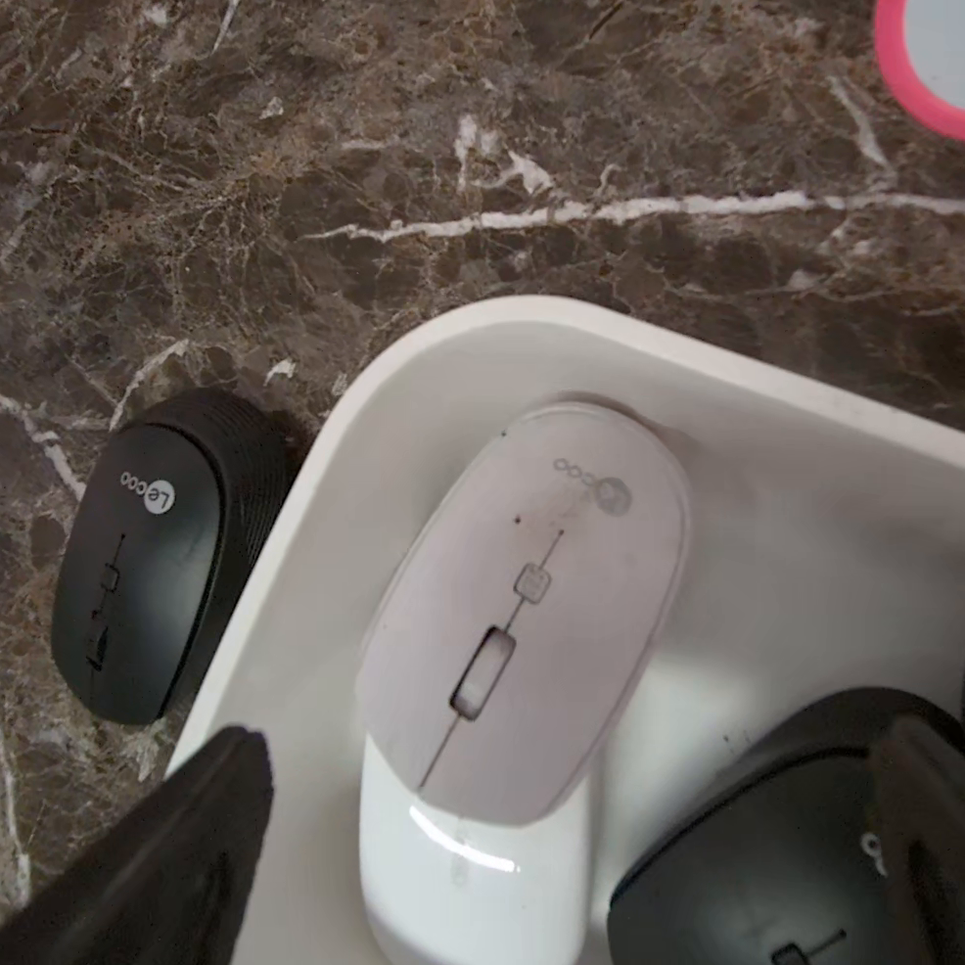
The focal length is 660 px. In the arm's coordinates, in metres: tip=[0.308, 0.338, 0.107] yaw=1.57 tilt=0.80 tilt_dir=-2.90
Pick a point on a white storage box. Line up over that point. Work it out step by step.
White storage box: pixel (544, 328)
Spot straight below the gripper: (614, 719)
Error right in the image ≈ -0.011 m
Error up in the image ≈ 0.075 m
Image right, in the arm's axes = (cos(yaw), sin(yaw)) = (cos(1.57), sin(1.57)) = (0.001, 1.000)
Image up, in the arm's axes = (-sin(yaw), cos(yaw)) = (-1.000, 0.001)
Move = error right × image right + error up × image up = -0.011 × (0.001, 1.000) + 0.075 × (-1.000, 0.001) = (-0.075, -0.011) m
Target = tip + move = (0.308, 0.338) + (-0.075, -0.011) = (0.233, 0.327) m
Distance to move = √((-0.075)² + (-0.011)²) = 0.076 m
Lined up before the move (within 0.02 m)? 0.076 ≥ 0.02, so no
